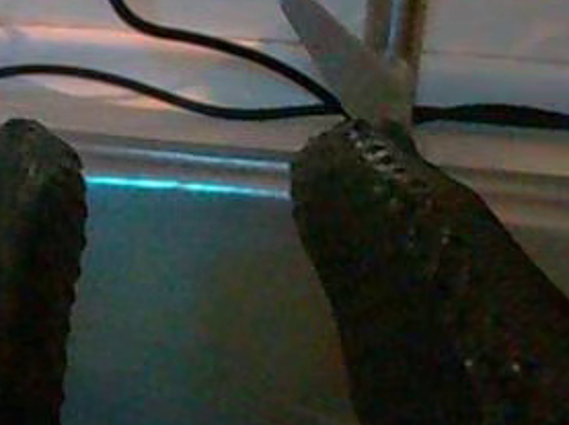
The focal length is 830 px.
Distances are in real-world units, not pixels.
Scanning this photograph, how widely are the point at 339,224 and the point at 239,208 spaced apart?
287 millimetres

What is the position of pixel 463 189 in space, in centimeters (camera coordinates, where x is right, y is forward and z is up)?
(1.7, 8.7, 0.3)

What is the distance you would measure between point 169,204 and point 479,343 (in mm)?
319

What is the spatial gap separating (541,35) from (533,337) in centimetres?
40.2

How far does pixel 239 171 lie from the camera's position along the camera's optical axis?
38.7 centimetres

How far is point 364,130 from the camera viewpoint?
0.100 metres

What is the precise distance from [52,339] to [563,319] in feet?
0.142

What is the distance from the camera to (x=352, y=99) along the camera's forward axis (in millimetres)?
370

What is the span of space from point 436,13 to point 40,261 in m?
0.391

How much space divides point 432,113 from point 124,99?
16.2cm

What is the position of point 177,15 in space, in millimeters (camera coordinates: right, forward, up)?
(-57, 438, 106)

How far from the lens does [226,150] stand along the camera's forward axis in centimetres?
39.8

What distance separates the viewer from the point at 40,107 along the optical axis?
0.433 meters

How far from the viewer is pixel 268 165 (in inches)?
15.30

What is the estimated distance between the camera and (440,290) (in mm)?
74

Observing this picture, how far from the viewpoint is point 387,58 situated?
1.223 ft

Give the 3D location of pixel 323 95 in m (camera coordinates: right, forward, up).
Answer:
(0.019, 0.430, 0.060)

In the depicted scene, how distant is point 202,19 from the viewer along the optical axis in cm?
43.8
